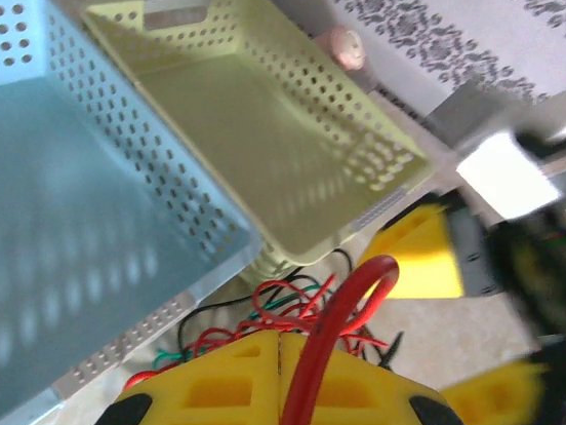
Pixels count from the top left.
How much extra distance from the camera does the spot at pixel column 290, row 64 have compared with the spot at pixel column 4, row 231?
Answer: Approximately 17.4 cm
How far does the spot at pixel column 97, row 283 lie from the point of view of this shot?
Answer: Approximately 29.4 cm
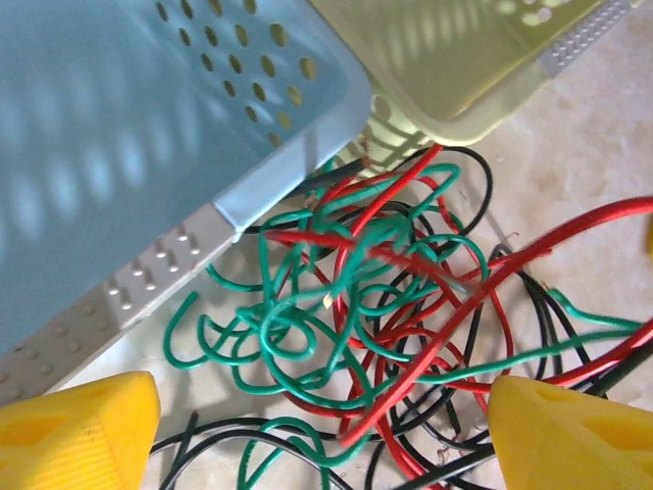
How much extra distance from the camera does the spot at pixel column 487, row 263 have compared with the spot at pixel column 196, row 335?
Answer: Approximately 4.8 cm
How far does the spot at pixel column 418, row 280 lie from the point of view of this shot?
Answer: Approximately 18.7 cm
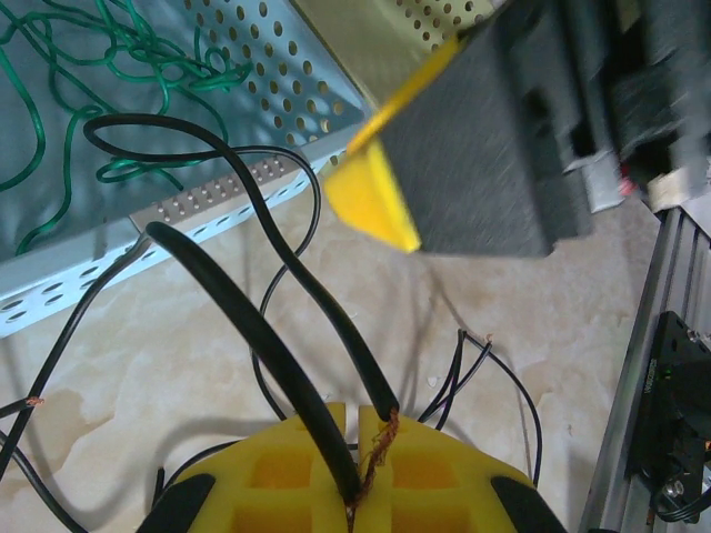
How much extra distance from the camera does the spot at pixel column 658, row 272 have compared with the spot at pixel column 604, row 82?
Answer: Approximately 38.9 cm
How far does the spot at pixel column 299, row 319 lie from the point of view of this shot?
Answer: Approximately 26.2 cm
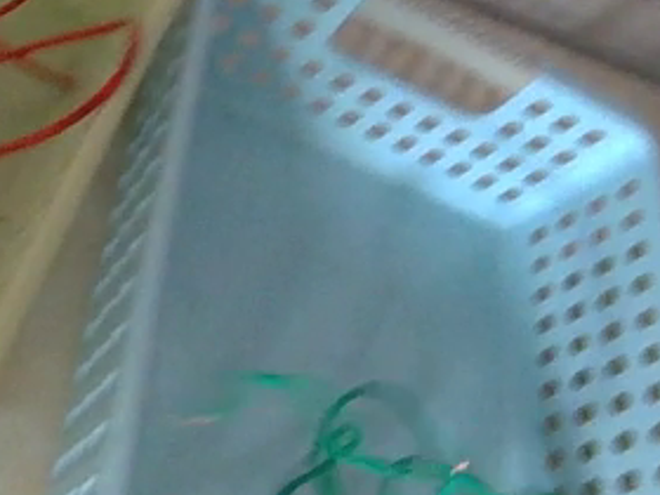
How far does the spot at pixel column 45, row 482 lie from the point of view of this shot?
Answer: Approximately 28.2 cm
